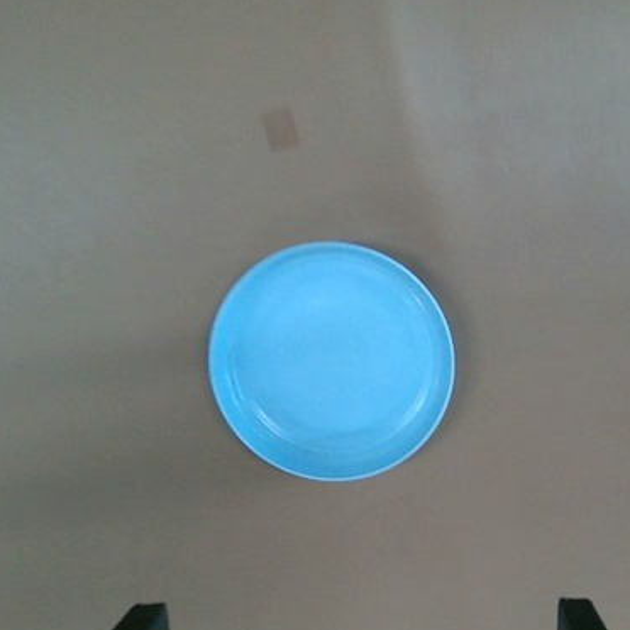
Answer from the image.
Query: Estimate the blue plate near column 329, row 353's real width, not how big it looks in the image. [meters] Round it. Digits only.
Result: 0.20
